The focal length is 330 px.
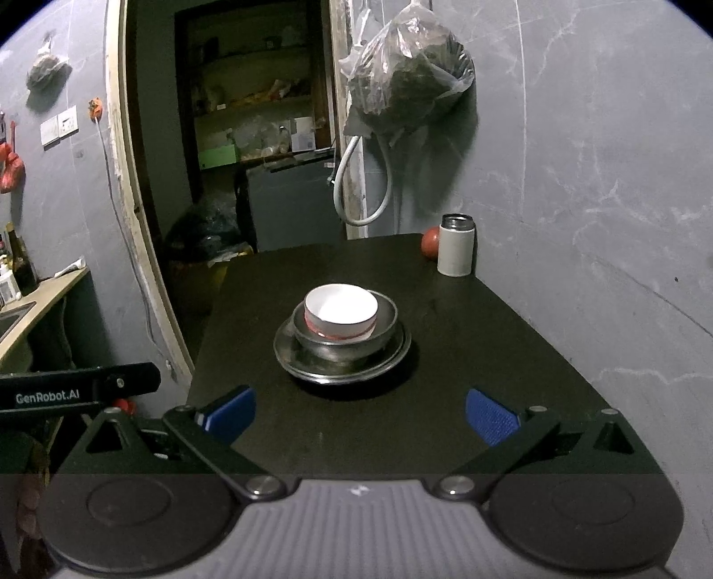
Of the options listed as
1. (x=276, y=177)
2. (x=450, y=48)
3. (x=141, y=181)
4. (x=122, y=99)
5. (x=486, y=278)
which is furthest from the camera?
(x=276, y=177)

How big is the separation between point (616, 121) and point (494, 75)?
0.246m

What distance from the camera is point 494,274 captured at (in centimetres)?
54.9

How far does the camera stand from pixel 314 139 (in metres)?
1.966

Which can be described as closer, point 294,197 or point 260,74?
point 294,197

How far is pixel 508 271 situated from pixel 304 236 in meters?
1.041

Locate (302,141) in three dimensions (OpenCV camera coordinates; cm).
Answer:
(-39.6, -107.4, 195.8)

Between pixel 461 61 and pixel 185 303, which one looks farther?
pixel 185 303

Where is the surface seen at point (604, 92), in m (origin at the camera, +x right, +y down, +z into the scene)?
(0.259, -0.228, 0.224)

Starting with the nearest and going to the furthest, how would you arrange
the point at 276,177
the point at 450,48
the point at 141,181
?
1. the point at 450,48
2. the point at 141,181
3. the point at 276,177

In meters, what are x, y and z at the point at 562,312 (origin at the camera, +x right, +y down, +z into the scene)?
(0.268, 0.009, 0.389)

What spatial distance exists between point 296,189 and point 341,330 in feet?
3.505

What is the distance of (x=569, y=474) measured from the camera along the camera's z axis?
51 mm

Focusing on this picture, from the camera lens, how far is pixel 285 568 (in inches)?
1.33

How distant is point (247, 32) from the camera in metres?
1.513

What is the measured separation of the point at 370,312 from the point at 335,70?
2.845ft

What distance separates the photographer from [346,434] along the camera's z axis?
0.314 m

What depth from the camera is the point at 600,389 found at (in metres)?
0.323

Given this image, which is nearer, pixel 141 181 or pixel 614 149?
pixel 614 149

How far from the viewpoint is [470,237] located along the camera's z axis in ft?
1.875

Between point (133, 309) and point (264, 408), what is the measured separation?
954mm

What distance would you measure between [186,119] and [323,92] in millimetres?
916

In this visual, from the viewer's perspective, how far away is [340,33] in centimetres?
75.2
